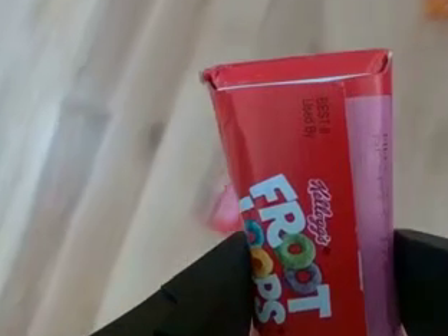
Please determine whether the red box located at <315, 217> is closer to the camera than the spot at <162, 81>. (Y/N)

Y.

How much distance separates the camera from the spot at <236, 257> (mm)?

About 89 millimeters.

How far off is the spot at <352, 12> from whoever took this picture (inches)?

About 10.0 inches.

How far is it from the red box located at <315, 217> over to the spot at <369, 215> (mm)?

About 11 millimeters.

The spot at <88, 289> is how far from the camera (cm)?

About 38.1 centimeters.

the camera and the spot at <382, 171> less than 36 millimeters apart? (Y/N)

N.

